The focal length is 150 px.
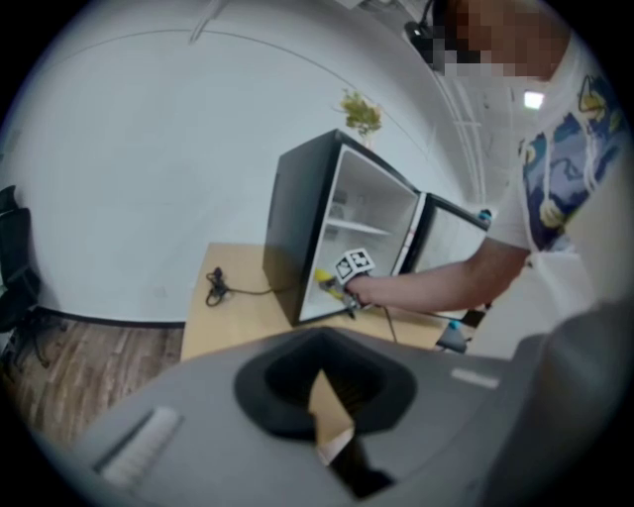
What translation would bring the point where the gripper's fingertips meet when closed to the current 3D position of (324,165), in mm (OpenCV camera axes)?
(3, -215, 140)

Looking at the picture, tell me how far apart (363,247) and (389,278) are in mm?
303

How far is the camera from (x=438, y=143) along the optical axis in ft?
5.282

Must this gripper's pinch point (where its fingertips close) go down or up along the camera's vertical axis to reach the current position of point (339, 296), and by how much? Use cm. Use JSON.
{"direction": "down", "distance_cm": 8.9}

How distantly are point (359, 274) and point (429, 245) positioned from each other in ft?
0.987

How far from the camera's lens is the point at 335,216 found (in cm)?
54.4

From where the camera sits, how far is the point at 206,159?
0.608 m

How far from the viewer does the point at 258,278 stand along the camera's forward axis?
1.880 ft

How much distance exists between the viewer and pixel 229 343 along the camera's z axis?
29.2 cm

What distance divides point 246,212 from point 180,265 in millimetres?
535

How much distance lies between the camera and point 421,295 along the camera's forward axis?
294 mm

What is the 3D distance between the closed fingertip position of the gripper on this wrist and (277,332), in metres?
0.320

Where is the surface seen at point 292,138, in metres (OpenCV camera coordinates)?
(-0.157, -0.718, 0.781)

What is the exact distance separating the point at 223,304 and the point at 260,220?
24.20 inches

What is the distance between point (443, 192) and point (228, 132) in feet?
10.464

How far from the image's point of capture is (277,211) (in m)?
0.452

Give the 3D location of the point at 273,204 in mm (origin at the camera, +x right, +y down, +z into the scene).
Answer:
(-153, -171, 490)

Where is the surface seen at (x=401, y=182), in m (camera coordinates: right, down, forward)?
(0.240, -0.205, 0.373)

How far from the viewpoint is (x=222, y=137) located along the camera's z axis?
1.967ft

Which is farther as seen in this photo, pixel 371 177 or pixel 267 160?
pixel 267 160

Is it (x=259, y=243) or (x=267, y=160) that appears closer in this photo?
(x=267, y=160)

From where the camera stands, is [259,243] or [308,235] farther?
[259,243]

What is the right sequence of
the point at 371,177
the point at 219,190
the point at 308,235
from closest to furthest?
the point at 308,235, the point at 371,177, the point at 219,190

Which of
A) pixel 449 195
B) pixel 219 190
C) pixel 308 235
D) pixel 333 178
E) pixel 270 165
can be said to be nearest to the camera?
pixel 333 178

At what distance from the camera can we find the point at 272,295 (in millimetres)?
504

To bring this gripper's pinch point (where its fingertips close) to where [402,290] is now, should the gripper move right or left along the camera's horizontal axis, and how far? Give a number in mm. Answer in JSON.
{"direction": "right", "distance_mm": 192}

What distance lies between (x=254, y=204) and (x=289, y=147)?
1.380ft
